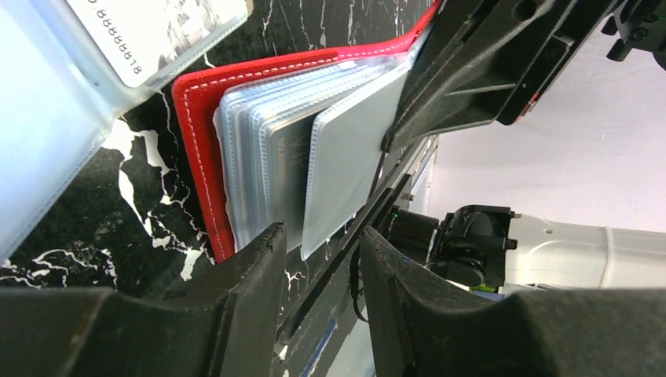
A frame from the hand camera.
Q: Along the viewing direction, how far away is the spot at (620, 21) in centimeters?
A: 21.5
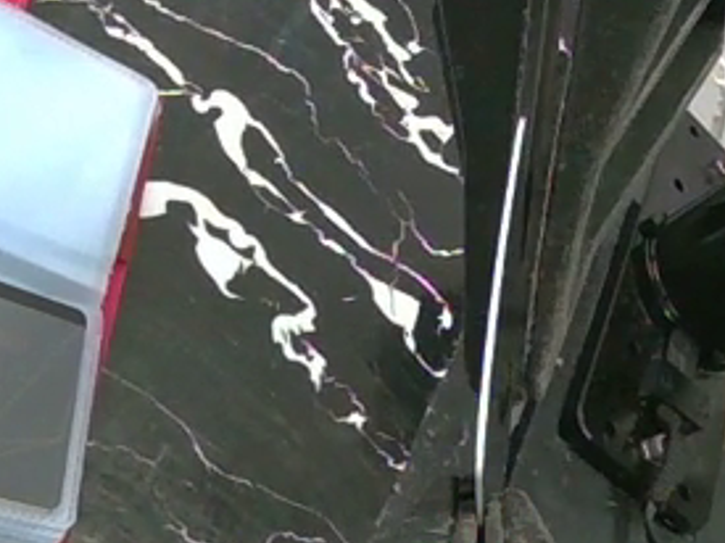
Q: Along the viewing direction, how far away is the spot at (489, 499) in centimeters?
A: 13.3
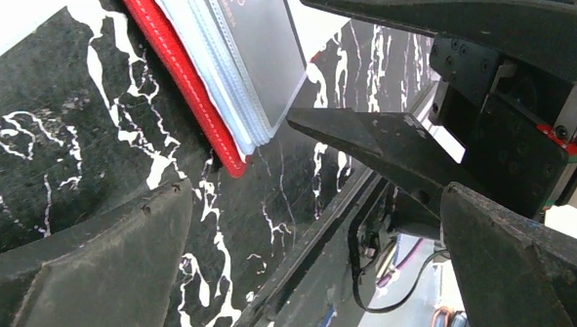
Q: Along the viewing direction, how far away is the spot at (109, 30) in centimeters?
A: 14.8
